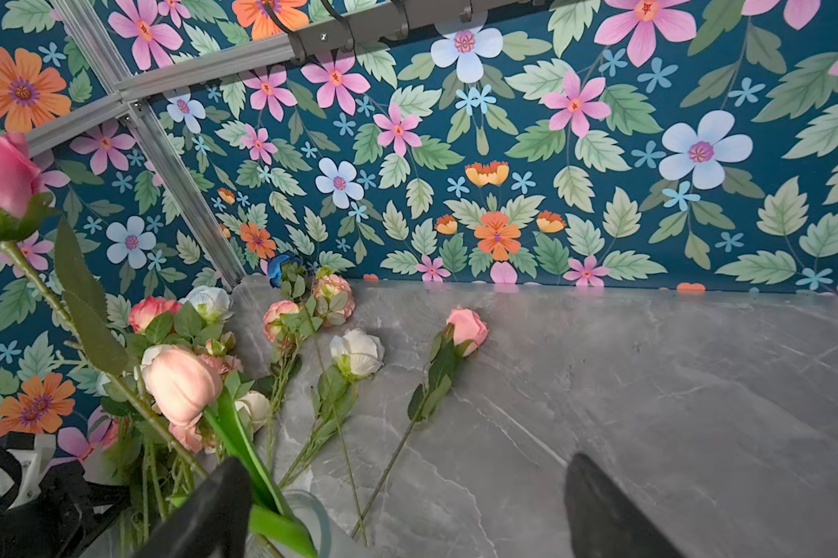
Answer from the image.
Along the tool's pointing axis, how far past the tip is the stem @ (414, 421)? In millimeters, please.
300 millimeters
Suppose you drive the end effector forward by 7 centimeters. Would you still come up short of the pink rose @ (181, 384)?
yep
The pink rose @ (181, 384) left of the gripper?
yep
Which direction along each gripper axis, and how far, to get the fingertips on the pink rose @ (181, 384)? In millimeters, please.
left by 121 millimeters, down by 86 millimeters and forward by 114 millimeters
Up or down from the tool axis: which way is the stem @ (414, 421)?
down
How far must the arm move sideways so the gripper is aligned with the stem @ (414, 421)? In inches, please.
right by 0.9 inches
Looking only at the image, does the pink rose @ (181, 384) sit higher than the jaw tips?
yep
